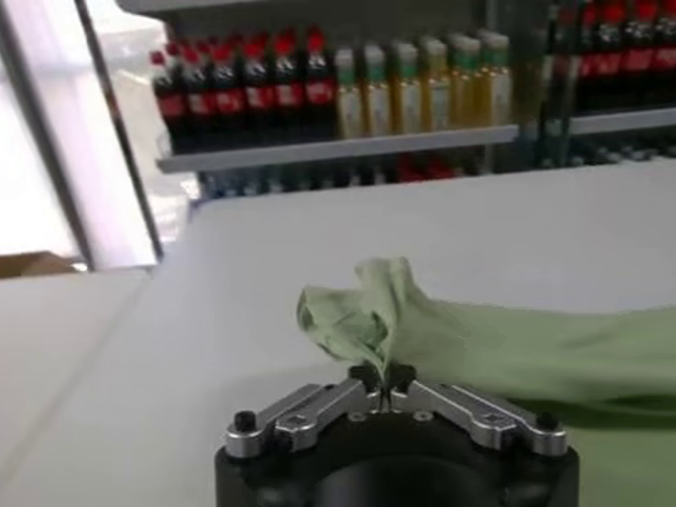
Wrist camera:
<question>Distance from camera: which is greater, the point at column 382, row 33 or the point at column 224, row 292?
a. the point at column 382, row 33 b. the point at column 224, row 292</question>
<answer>a. the point at column 382, row 33</answer>
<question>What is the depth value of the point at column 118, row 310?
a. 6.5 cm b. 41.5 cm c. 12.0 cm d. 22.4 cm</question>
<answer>b. 41.5 cm</answer>
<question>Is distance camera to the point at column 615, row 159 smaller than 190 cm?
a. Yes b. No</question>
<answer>a. Yes</answer>
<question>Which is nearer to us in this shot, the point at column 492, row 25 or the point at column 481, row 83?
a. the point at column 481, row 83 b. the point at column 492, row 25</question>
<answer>a. the point at column 481, row 83</answer>
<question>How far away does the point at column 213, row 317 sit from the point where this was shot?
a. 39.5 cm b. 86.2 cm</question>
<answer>a. 39.5 cm</answer>
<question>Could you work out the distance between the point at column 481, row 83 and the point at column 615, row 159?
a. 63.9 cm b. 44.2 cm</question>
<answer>b. 44.2 cm</answer>
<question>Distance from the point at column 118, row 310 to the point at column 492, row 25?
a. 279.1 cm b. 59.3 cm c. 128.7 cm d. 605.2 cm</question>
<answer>c. 128.7 cm</answer>
